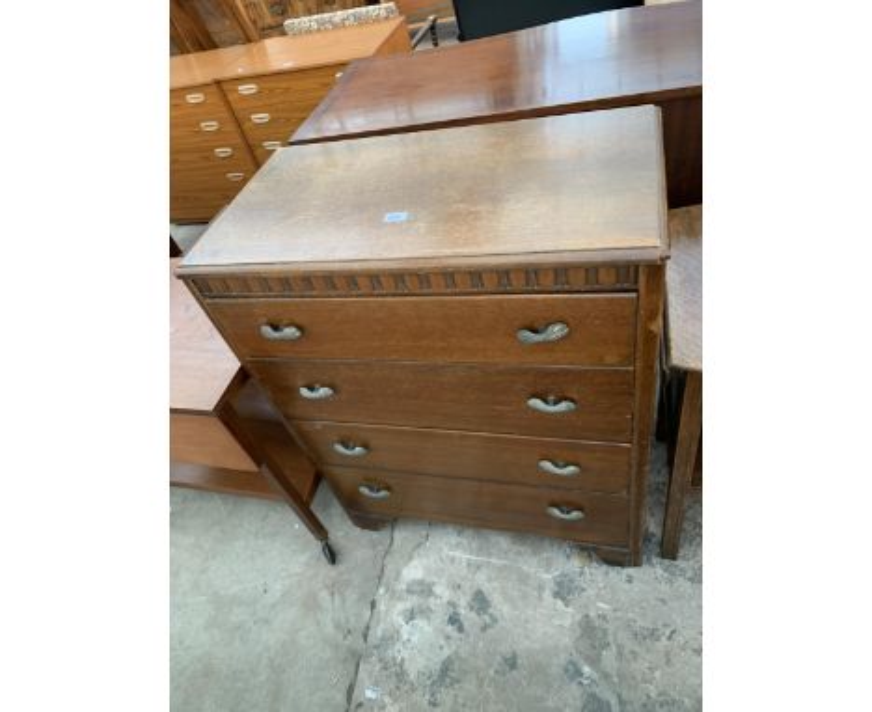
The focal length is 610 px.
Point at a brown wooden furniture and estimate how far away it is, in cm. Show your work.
Position in the image: (459, 319)
Edges: (217, 222), (653, 394)
Span in pixels = √((653 - 217)² + (394 - 222)²) = 469 px
Real span ≈ 78.6 cm
Depth = focal length · real span / span in pixels = 610 · 78.6 / 469 = 102.2 cm
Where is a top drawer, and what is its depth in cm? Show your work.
Position in the image: (436, 327)
Edges: (213, 315), (634, 330)
Span in pixels = √((634 - 213)² + (330 - 315)²) = 421 px
Real span ≈ 67.7 cm
Depth = focal length · real span / span in pixels = 610 · 67.7 / 421 = 98.1 cm
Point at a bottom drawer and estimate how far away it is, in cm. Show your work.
Position in the image: (483, 504)
Edges: (327, 478), (628, 522)
Span in pixels = √((628 - 327)² + (522 - 478)²) = 304 px
Real span ≈ 70.3 cm
Depth = focal length · real span / span in pixels = 610 · 70.3 / 304 = 141.1 cm
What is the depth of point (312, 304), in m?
1.005
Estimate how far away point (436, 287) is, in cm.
91.5
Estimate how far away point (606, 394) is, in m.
1.007
